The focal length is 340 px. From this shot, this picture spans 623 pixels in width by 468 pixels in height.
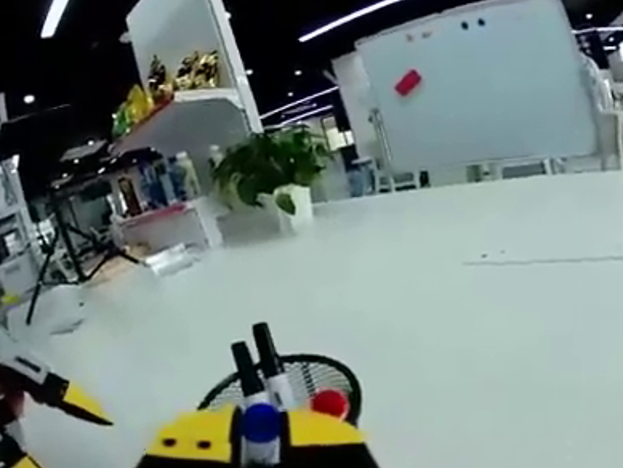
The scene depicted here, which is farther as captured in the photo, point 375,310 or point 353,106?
point 353,106

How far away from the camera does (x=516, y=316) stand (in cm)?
30.9

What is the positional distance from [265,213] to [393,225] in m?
0.419

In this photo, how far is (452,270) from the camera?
1.525 ft

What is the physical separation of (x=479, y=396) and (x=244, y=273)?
0.561 m

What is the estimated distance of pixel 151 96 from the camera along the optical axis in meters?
1.065

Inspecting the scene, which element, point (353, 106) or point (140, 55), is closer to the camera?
point (140, 55)

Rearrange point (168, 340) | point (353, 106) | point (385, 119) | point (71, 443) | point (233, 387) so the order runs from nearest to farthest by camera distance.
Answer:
point (233, 387) < point (71, 443) < point (168, 340) < point (385, 119) < point (353, 106)

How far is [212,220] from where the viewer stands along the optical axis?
107.7 cm

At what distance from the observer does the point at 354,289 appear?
495 mm

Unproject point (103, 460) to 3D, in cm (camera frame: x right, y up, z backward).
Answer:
(-19.3, -22.1, -22.4)

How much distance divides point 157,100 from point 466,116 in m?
1.130

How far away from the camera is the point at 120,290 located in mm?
846

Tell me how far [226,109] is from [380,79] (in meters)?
0.632

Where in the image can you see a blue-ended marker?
(260,420)

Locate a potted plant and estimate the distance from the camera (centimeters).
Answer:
(271, 165), 89.9 centimeters

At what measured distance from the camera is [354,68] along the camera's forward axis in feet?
16.113

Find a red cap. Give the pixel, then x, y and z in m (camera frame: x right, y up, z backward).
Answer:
(329, 404), at (0.009, -0.066, -0.121)

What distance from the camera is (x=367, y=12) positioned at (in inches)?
142.08

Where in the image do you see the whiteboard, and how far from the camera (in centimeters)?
[489,77], 101.9 centimeters

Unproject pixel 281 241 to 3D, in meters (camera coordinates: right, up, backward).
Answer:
(-0.082, -0.019, -0.909)
